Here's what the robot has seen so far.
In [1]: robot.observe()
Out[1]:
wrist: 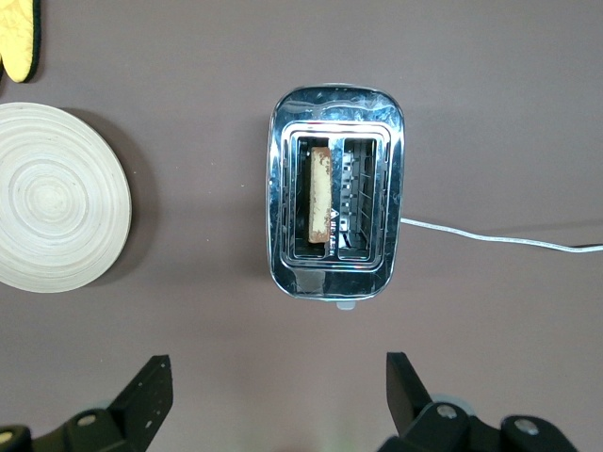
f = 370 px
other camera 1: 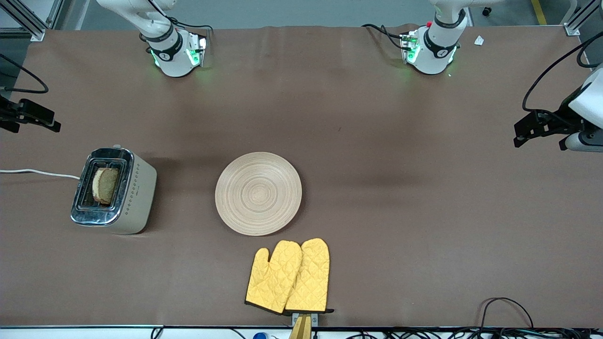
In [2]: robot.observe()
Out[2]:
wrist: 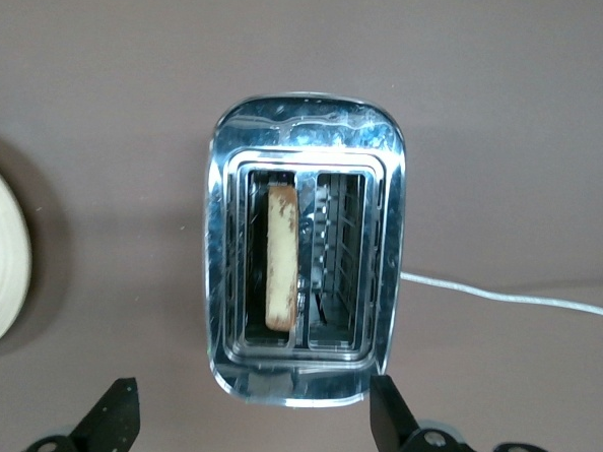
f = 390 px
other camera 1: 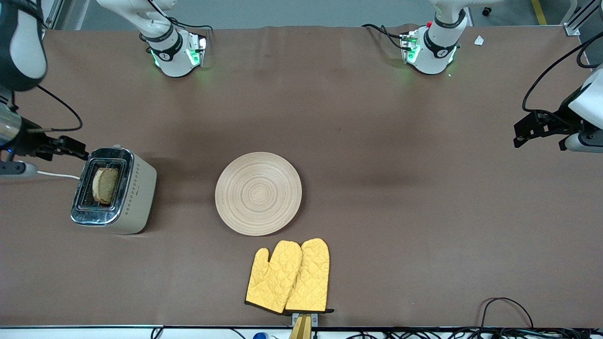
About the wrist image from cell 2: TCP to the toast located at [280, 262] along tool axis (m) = 0.105
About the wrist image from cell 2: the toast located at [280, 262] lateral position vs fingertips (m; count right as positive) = 0.012
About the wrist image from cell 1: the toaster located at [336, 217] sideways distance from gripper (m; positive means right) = 0.052
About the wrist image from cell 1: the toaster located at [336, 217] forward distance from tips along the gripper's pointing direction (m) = 0.265
